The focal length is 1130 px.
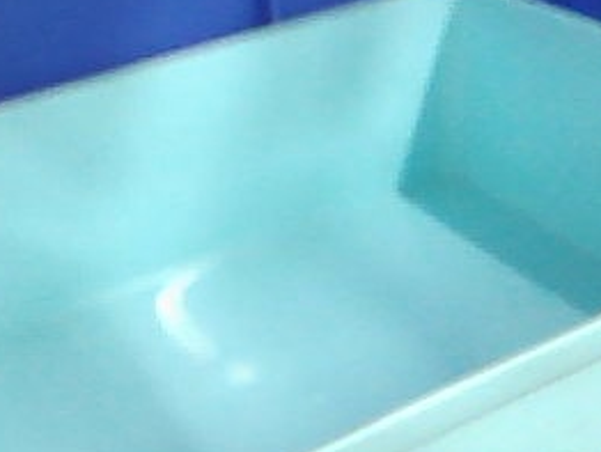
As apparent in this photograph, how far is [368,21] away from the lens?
0.51 m

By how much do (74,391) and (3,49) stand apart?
141mm

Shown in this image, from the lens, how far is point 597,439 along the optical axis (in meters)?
0.33

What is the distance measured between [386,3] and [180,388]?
0.20 meters

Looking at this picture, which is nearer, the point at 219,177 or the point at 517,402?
the point at 517,402

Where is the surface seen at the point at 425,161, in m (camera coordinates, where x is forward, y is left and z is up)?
(0.553, -0.060, 0.031)

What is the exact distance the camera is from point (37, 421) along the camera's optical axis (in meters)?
0.43

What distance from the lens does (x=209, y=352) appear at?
46.0cm

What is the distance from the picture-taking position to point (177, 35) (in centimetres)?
49.0

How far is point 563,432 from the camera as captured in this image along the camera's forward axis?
31.7 centimetres

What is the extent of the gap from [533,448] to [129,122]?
0.23m

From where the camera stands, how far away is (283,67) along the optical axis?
49.9 cm

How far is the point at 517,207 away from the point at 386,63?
89 millimetres

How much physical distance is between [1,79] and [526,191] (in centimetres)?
23.5

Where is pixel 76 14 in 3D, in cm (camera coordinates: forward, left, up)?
(46.3, 9.3, 8.8)

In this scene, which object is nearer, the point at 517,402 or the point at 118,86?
the point at 517,402

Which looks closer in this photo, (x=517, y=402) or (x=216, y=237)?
(x=517, y=402)

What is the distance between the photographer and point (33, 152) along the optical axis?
45.2 cm

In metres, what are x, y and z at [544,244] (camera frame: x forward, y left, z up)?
(0.501, -0.104, -0.008)

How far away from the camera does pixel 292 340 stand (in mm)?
461

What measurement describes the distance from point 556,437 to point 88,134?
0.23 meters
